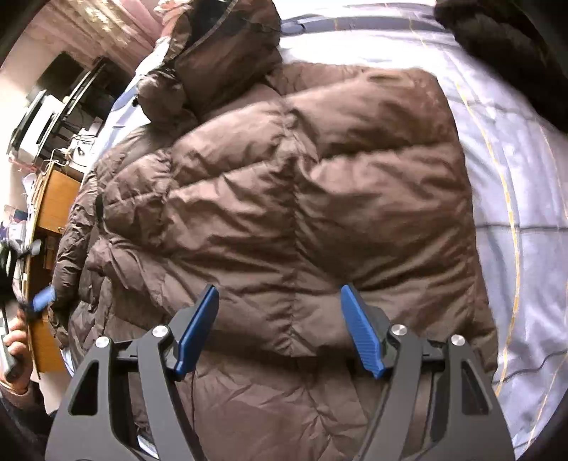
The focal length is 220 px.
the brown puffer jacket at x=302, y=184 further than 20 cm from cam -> No
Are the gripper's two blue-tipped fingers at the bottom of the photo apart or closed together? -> Apart
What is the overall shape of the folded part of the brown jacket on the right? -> Roughly rectangular
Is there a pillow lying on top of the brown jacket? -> No
